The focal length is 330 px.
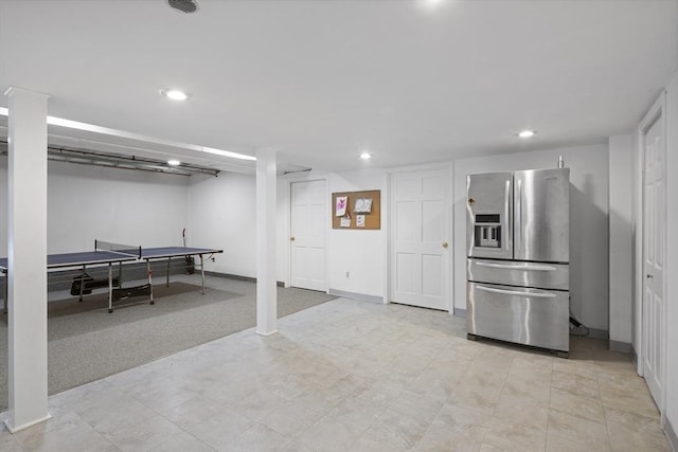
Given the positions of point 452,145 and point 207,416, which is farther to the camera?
point 452,145

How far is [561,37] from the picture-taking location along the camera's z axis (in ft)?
5.20

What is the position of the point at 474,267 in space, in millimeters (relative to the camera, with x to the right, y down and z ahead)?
(1536, 470, 3734)

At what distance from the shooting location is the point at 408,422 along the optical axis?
7.28 feet

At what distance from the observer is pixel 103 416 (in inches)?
89.9

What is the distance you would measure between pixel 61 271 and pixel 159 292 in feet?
6.15

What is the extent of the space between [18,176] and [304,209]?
4.49 meters

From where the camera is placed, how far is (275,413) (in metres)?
2.33

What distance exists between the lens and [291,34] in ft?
5.10

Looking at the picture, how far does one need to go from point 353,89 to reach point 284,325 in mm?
3109

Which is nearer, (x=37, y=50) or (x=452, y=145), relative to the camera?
(x=37, y=50)

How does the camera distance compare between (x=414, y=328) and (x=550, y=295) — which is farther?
(x=414, y=328)

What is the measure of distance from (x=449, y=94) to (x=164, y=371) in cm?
333

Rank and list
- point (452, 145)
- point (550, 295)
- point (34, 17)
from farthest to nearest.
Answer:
point (452, 145) → point (550, 295) → point (34, 17)

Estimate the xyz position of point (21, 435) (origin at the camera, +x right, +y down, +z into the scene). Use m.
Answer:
(-2.02, 1.33, 2.09)

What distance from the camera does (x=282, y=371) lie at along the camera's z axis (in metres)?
2.98

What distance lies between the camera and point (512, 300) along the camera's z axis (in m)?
3.48

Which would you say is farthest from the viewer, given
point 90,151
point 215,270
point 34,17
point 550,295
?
point 215,270

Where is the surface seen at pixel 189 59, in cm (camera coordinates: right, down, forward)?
(-82, -91, 180)

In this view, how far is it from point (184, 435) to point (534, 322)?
10.7ft

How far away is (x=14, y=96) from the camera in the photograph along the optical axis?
2156mm

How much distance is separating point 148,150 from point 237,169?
6.64ft

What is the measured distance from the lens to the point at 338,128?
10.5 ft
